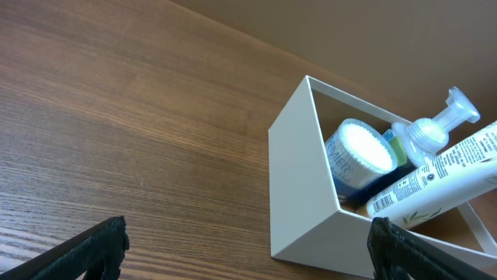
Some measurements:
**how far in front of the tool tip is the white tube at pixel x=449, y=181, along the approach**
0.121 m

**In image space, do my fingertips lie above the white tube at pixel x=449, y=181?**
no

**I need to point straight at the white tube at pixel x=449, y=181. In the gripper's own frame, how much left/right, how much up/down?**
0.186 m right, 0.064 m down

